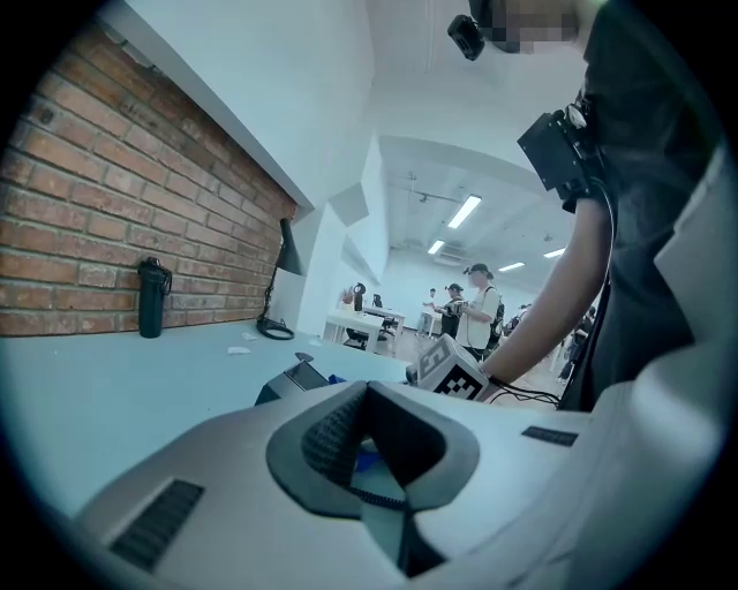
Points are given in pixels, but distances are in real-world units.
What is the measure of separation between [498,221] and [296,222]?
4132mm

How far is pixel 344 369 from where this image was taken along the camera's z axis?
55.0cm

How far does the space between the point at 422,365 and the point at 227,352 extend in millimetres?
528

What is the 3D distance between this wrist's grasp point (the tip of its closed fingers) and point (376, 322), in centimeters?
174.5

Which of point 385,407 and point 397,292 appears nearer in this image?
point 385,407

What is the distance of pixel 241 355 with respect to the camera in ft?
1.399

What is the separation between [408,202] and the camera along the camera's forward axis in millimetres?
3526

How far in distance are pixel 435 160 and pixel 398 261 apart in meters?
3.895

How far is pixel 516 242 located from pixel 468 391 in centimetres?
529.0

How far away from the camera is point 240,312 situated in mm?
701

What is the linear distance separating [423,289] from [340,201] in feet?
13.991

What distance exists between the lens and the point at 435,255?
489.6 cm

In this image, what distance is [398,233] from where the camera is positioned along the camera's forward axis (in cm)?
506.2

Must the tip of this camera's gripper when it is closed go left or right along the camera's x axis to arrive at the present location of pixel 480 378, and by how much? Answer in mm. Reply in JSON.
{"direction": "right", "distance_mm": 122}

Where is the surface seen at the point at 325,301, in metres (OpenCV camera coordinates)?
(-0.306, 0.061, 1.199)

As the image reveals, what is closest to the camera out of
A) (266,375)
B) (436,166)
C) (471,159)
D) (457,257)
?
(266,375)

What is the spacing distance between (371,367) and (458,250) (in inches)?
203.76

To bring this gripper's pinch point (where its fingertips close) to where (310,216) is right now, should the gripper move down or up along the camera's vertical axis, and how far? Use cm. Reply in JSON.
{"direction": "up", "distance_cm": 50.0}

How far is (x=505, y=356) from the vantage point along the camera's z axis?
0.211 m

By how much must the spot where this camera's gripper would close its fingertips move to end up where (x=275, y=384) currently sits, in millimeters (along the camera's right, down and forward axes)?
(-148, 83, 112)

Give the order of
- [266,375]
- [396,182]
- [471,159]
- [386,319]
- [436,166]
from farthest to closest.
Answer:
[386,319], [396,182], [436,166], [471,159], [266,375]

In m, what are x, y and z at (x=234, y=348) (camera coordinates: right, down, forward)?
(-0.414, 0.173, 0.443)

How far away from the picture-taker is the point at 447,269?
15.928ft

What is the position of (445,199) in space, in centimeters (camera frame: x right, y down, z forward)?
(153.2, -186.7, 308.6)

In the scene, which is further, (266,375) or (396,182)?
(396,182)

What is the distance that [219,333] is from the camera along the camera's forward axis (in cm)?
50.2
